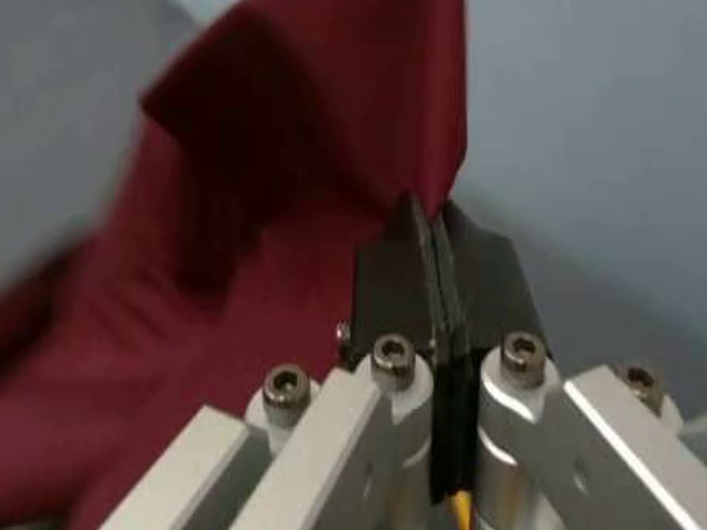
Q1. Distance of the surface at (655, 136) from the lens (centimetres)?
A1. 46.9cm

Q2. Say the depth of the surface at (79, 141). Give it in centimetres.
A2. 60.6cm

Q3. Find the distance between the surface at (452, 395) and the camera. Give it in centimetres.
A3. 9.7cm

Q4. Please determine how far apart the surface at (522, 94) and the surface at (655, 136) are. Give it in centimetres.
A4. 12.8cm

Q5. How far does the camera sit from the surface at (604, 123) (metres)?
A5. 0.494m

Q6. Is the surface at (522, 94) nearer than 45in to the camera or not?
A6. Yes

